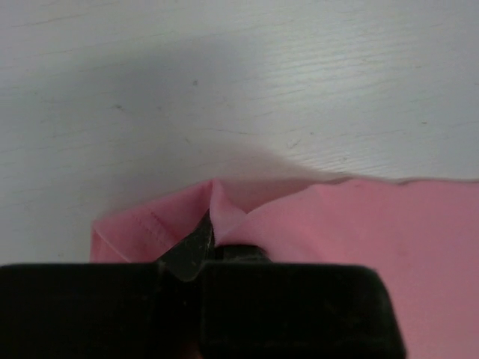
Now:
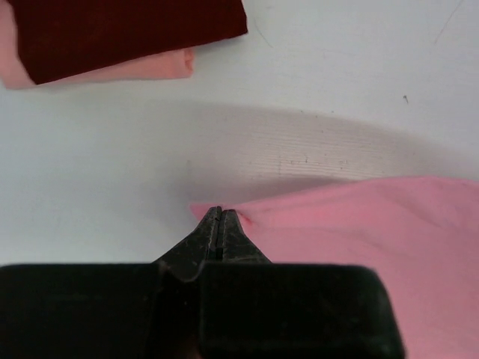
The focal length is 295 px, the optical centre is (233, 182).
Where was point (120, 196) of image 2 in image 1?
out of view
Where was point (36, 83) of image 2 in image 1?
out of view
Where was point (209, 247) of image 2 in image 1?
on the gripper
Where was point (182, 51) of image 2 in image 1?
out of view
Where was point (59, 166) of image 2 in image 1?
out of view
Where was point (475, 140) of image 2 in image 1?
out of view
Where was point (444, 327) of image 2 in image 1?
out of view
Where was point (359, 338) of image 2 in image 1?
on the gripper
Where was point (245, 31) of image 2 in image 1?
out of view
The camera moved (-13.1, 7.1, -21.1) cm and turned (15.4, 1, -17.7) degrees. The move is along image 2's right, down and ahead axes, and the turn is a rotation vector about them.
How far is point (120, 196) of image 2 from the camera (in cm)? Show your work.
In image 1: out of view, so can't triangulate
Depth by eye ≈ 36.0 cm
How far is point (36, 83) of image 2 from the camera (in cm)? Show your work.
In image 1: out of view, so can't triangulate
Depth by eye ≈ 30.6 cm
